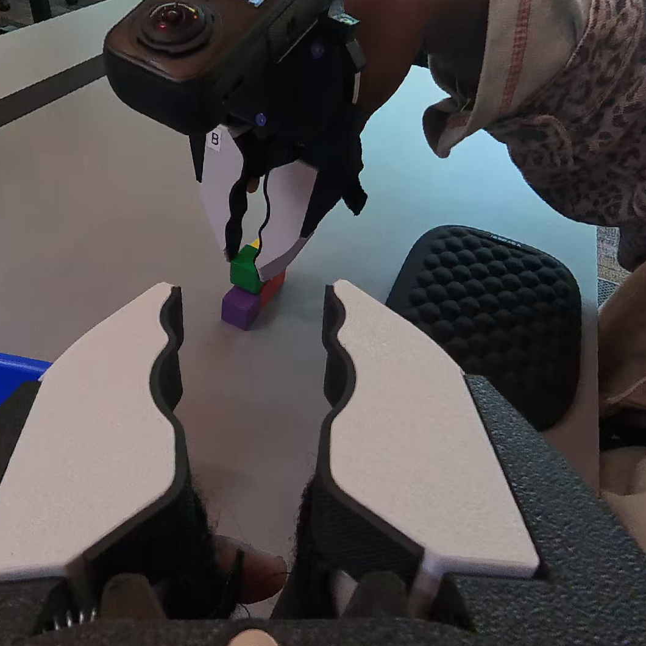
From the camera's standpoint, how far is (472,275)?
38.2cm

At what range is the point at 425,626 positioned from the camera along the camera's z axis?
2.15 inches

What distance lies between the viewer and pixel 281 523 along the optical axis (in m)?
0.244

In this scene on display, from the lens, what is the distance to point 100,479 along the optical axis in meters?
0.070

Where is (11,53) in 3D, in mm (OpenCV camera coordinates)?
(-399, -343, 568)

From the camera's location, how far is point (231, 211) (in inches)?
10.99

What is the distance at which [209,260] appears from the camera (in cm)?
36.9

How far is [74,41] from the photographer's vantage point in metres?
0.625

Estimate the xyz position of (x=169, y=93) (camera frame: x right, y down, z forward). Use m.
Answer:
(-0.049, -0.072, 0.147)

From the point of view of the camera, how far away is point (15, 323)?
29.1 centimetres

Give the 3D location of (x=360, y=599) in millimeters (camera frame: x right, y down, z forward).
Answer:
(4, 33, 60)

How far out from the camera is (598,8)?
26.6 cm
